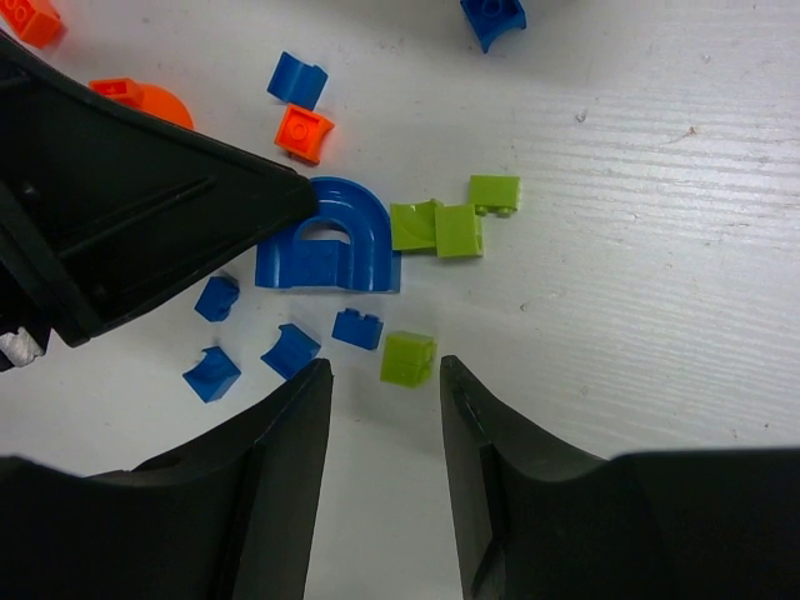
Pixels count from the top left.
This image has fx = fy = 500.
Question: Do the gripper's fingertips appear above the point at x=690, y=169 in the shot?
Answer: No.

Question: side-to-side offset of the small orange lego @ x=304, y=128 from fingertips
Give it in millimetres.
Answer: 30 millimetres to the left.

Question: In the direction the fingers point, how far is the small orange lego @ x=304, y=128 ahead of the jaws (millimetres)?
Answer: Approx. 81 millimetres.

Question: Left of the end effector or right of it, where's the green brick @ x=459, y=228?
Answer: Right.

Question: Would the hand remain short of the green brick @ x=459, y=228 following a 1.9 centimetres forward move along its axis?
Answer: Yes.

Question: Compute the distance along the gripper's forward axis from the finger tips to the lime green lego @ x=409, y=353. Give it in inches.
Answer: Approx. 0.4 inches.

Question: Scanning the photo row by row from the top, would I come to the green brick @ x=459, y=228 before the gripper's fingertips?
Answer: Yes.

